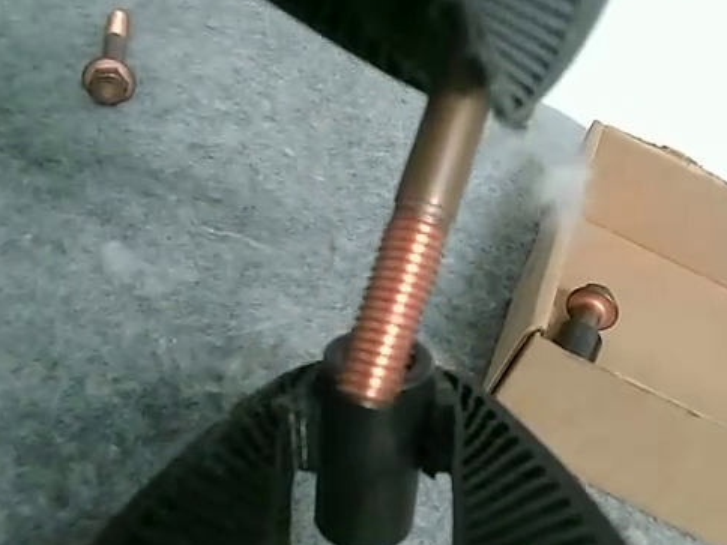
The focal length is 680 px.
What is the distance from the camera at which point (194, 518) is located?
0.086 metres

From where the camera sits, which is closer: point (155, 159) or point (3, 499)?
point (3, 499)

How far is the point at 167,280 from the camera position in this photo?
23.7 cm

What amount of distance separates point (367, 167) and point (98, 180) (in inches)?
4.56

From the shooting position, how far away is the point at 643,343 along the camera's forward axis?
278mm

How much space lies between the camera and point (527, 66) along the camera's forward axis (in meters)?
0.090

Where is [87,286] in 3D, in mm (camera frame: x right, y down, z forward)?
(-89, 4, 227)

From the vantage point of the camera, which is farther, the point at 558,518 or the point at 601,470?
the point at 601,470

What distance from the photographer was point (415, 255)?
96 mm

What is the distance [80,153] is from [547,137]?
0.248 m

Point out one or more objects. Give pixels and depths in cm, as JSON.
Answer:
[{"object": "sleeve", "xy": [364, 493], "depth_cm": 11.4}]

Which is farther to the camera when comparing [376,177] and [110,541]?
[376,177]

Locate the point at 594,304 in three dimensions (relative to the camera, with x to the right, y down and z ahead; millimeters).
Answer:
(91, 12, 261)

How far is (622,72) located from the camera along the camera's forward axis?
387 mm

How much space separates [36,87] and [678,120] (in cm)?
33.3

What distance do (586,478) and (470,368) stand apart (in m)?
0.053

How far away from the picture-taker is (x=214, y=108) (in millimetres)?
317

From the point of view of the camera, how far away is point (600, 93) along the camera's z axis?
400 millimetres
